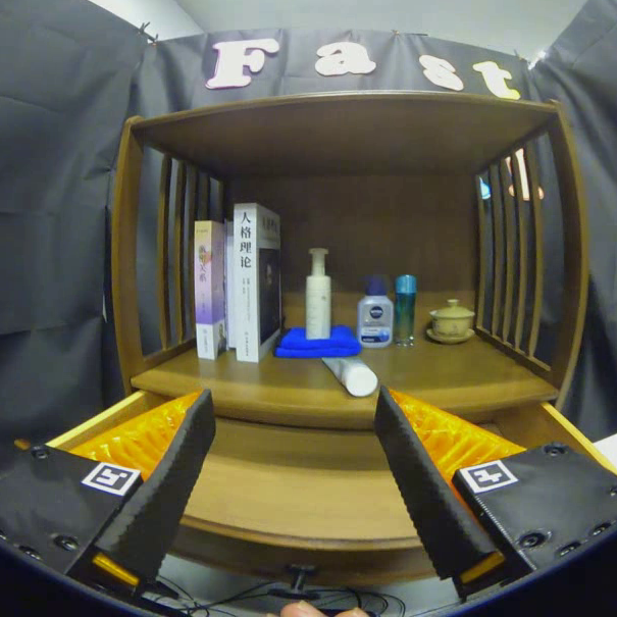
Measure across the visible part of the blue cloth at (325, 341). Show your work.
Actual size ≈ 12.4 cm
Edges: (279, 343), (357, 340)
Size in the image = √((357 - 279)² + (343 - 340)²) = 78 px
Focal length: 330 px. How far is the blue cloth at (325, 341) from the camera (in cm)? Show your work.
Distance from the camera = focal length · actual size / size in the image = 330 · 12.4 / 78 = 52.5 cm
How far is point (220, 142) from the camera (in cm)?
46.5
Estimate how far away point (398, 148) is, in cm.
49.2
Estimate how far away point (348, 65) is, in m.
1.09
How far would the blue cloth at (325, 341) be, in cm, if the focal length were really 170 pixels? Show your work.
Distance from the camera = focal length · actual size / size in the image = 170 · 12.4 / 78 = 27.0 cm
